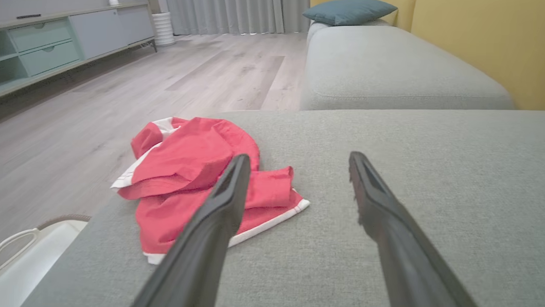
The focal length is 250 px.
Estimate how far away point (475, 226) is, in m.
0.239
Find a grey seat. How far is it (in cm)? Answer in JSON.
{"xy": [377, 69], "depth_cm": 73.0}
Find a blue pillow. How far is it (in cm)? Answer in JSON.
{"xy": [352, 11], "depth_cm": 159.0}
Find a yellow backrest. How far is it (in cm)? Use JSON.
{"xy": [523, 12], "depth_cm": 65.4}
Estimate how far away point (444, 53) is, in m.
0.936
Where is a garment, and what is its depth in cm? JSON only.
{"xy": [185, 149], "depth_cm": 33.9}
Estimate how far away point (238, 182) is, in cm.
8.7
